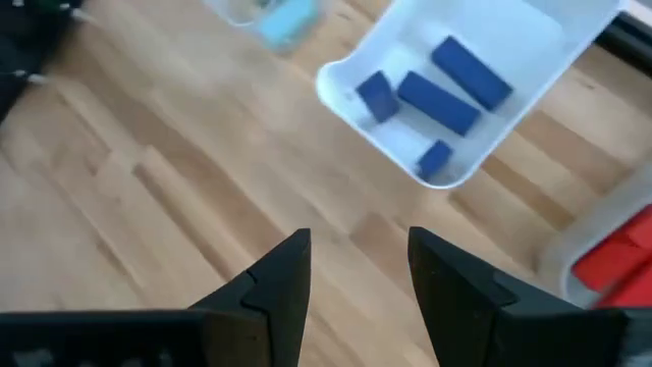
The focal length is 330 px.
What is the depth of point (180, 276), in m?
0.377
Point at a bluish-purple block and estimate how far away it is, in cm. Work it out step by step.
Pixel: (374, 92)
Edge pixels: (367, 105), (392, 89)
Size in the image = sqrt((392 - 367)^2 + (105 - 89)^2) = 30 px
Physical size: about 2.4 cm
Depth = focal length * physical size / size in the image = 330 * 2.4 / 30 = 26.4 cm
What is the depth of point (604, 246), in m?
0.259
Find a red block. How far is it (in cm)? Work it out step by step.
Pixel: (605, 266)
Edge pixels: (599, 245), (625, 278)
Size in the image = sqrt((625 - 599)^2 + (278 - 245)^2) = 42 px
Physical size: about 3.3 cm
Depth = focal length * physical size / size in the image = 330 * 3.3 / 42 = 25.9 cm
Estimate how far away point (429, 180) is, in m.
0.244
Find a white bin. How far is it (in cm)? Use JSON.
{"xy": [528, 36], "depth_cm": 29.3}
